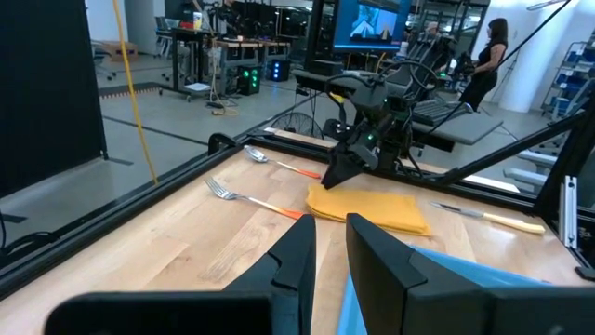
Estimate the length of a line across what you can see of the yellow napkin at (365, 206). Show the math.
Physical size: about 23.3 cm
Opposite edges: (307, 196), (422, 217)
Size in the image = sqrt((422 - 307)^2 + (217 - 196)^2) = 117 px
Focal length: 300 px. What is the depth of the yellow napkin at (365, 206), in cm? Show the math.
Distance = focal length * physical size / size in the image = 300 * 23.3 / 117 = 59.7 cm
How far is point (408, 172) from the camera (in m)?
0.78
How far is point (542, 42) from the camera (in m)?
4.76
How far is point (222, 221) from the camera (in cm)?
51.4
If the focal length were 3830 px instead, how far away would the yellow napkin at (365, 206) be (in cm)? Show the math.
Distance = focal length * physical size / size in the image = 3830 * 23.3 / 117 = 762.7 cm
